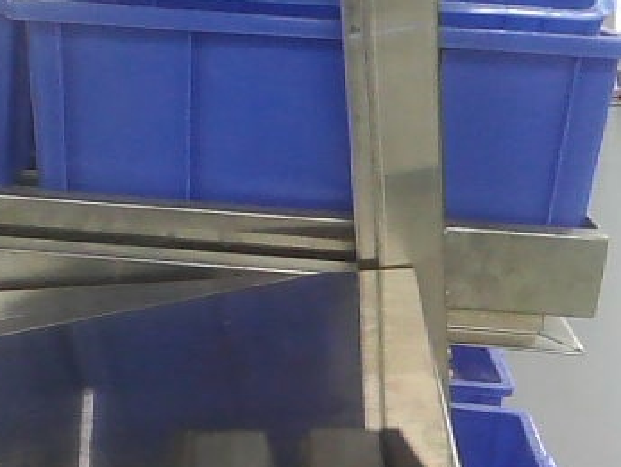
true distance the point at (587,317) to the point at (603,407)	122.3 cm
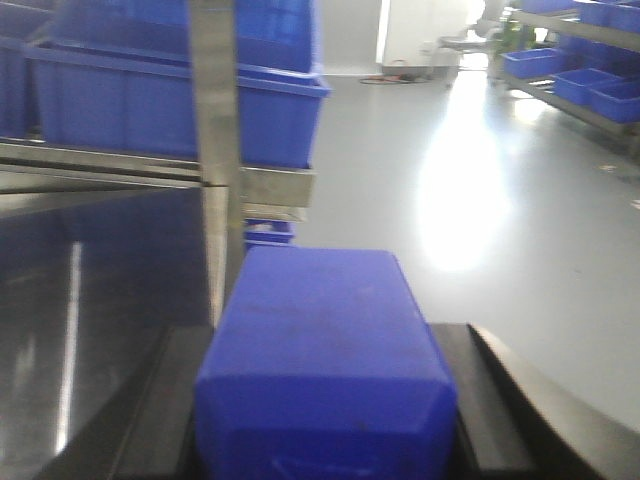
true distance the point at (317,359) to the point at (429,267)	187.8 cm
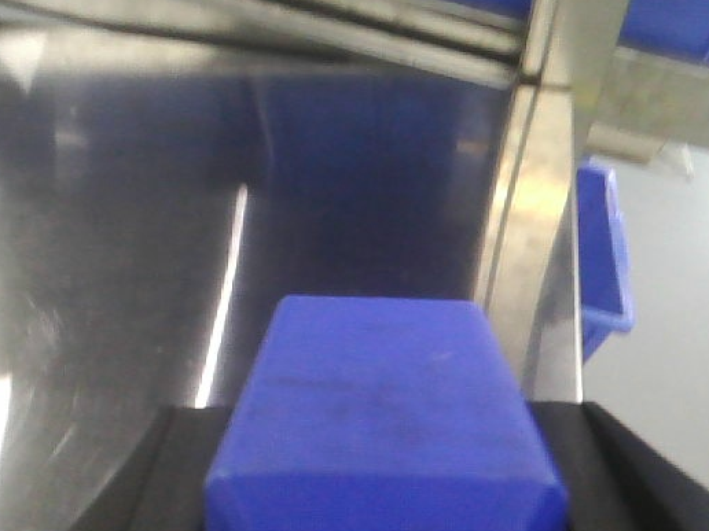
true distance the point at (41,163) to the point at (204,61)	16.1 cm
